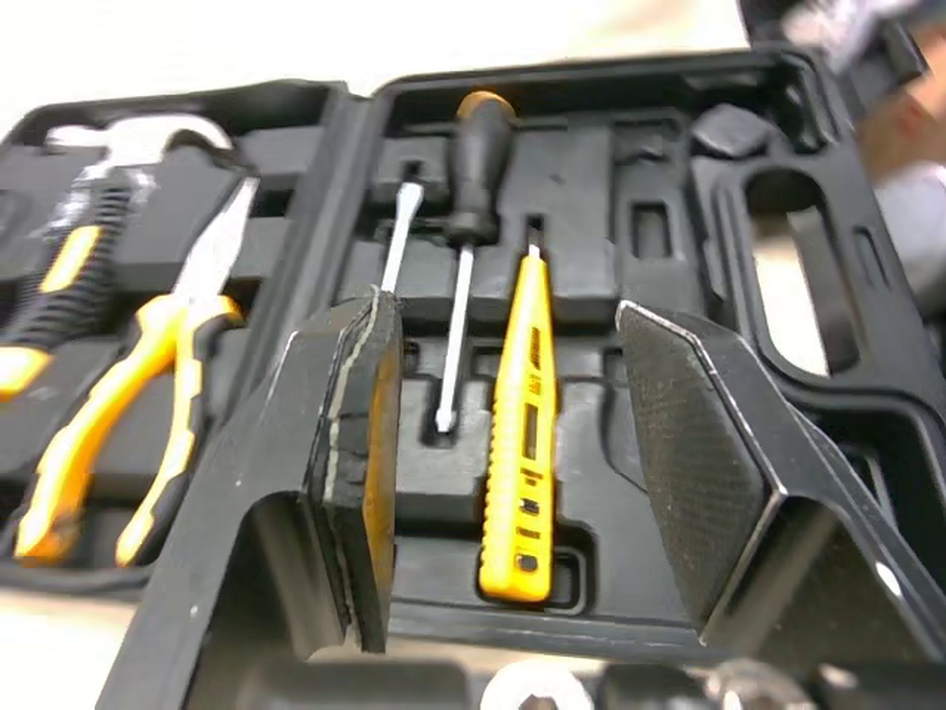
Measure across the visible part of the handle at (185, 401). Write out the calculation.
Real size ~ 9.4 cm
Opposite edges: (132, 564), (221, 295)
Apparent size = sqrt((221 - 132)**2 + (564 - 295)**2) = 283 px
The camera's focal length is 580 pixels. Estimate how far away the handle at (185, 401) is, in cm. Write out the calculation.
Distance from the camera = focal length * real size / apparent size = 580 * 9.4 / 283 = 19.3 cm
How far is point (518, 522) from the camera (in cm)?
15.5
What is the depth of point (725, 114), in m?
0.24
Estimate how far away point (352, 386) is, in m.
0.07
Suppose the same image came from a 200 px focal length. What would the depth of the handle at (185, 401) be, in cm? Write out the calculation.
Distance from the camera = focal length * real size / apparent size = 200 * 9.4 / 283 = 6.6 cm
